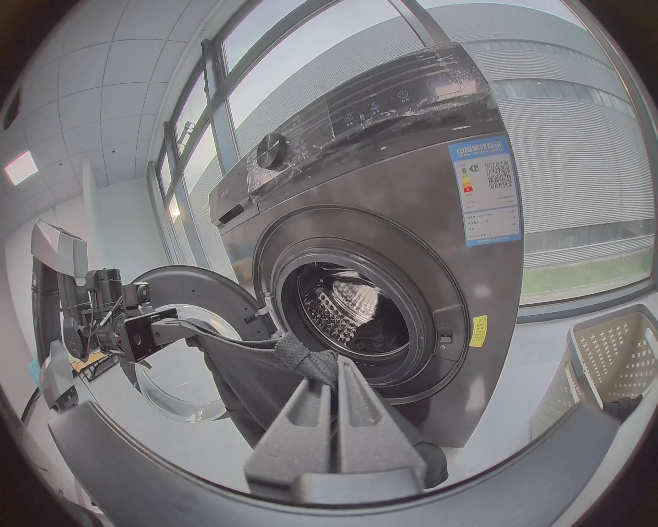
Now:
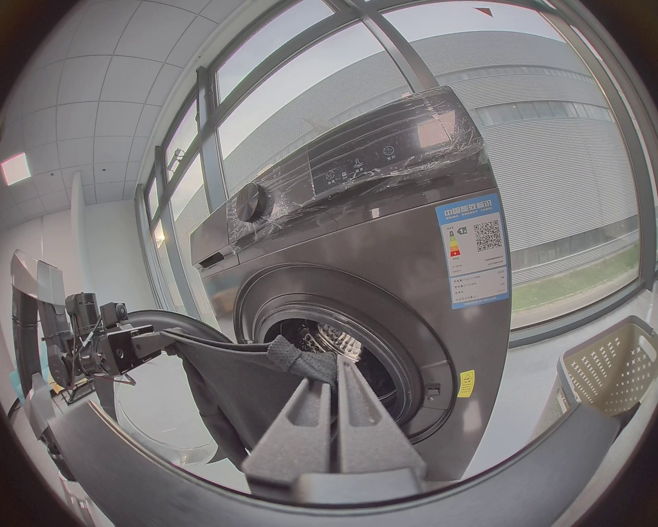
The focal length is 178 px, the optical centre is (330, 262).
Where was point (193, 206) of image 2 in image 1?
[207, 177]
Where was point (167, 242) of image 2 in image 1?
[183, 216]
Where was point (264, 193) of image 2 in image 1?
[284, 140]
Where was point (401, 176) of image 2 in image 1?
[416, 117]
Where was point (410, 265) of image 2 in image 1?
[424, 200]
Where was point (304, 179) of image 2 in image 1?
[323, 124]
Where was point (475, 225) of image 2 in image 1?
[486, 163]
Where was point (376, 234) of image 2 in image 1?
[392, 172]
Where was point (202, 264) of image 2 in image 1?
[221, 219]
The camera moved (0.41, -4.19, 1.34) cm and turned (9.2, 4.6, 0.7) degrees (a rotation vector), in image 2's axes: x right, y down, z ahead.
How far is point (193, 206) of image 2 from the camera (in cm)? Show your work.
Same point in image 1: (207, 177)
Lens distortion: too large to triangulate
Estimated depth ≈ 151.0 cm
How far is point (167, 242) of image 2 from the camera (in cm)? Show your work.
Same point in image 1: (183, 216)
Lens distortion: too large to triangulate
Estimated depth ≈ 194.6 cm
